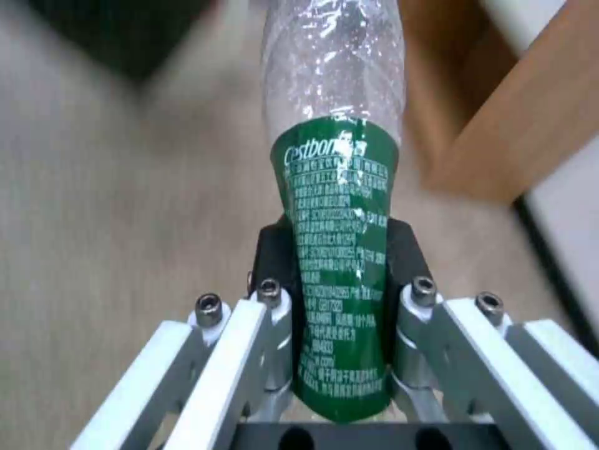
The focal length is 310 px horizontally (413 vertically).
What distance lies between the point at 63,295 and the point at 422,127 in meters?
0.707

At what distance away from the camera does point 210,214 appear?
468 mm

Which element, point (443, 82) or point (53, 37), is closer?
point (53, 37)

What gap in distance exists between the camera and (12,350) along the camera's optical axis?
31.1cm

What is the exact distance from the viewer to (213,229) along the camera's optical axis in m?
0.459

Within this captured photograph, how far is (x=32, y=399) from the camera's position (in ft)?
0.988

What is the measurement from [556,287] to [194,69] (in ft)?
2.896

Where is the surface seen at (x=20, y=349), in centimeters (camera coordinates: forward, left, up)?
(31.4, 29.2, -9.9)

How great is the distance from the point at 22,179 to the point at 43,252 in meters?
0.088

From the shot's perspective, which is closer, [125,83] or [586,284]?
[125,83]

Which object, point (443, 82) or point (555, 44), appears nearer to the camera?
point (555, 44)

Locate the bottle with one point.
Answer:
(334,250)

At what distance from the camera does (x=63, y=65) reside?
0.484m

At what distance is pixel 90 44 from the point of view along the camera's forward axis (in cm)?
52.3

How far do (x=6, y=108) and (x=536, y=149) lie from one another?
98.4 cm

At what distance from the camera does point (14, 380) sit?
0.991 feet

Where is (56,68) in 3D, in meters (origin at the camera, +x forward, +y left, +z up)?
(0.476, 0.386, 0.186)

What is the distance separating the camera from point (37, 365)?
313 mm
